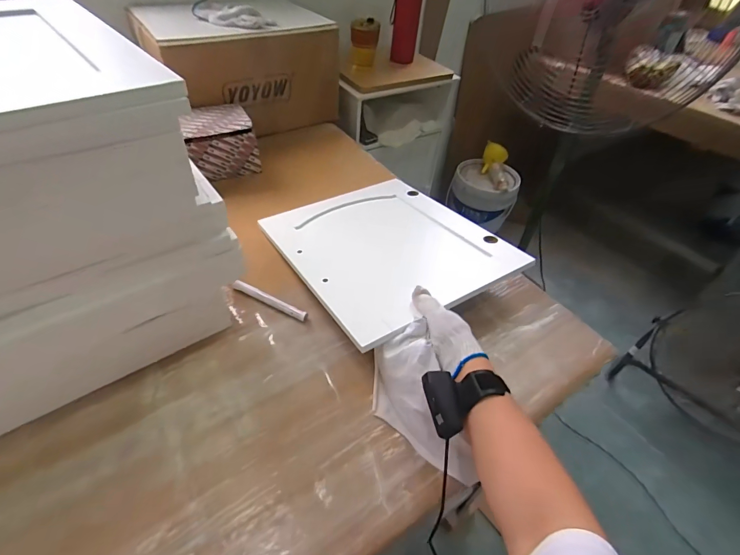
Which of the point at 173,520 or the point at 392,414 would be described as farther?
the point at 392,414

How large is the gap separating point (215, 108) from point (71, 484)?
76.2 cm

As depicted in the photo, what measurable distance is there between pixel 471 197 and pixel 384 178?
3.223ft

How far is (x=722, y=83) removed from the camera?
1413mm

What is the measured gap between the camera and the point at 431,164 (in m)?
1.389

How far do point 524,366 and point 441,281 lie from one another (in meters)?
0.176

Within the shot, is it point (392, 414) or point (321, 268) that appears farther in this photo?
point (321, 268)

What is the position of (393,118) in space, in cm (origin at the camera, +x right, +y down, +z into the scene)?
(8.0, -54.4, 129.2)

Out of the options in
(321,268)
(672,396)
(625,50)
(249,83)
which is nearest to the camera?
(321,268)

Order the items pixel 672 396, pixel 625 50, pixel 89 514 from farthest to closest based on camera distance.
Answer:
pixel 625 50, pixel 672 396, pixel 89 514

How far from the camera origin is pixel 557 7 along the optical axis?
5.268 feet

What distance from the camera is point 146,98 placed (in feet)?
0.980

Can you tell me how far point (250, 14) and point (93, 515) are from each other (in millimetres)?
995

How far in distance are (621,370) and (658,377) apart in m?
0.110

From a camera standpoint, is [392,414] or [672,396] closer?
[392,414]

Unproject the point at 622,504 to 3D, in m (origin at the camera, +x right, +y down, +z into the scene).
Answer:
(0.771, 0.693, 1.152)

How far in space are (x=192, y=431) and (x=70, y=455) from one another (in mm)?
128

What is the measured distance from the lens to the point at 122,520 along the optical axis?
39.3 centimetres

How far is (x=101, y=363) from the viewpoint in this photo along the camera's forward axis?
46.4cm

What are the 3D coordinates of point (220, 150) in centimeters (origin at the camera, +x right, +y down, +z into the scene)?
(-31.3, -26.6, 78.8)

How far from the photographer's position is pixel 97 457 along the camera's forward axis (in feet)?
1.410

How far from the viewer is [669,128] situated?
60.62 inches

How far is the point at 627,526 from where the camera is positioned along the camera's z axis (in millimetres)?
1128
